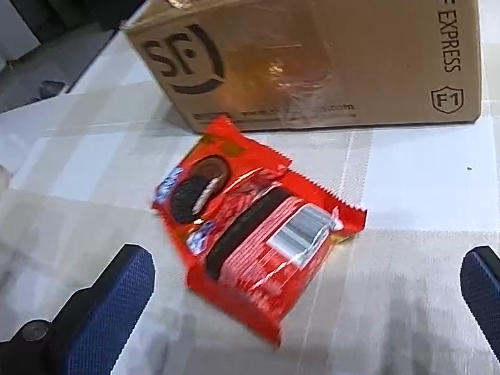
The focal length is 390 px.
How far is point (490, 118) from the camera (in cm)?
23.2
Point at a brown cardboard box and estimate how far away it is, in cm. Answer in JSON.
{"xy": [378, 44], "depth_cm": 20.3}
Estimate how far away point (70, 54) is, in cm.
233.3
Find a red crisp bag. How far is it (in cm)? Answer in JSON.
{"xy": [252, 229], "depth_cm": 19.8}
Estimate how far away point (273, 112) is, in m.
0.264
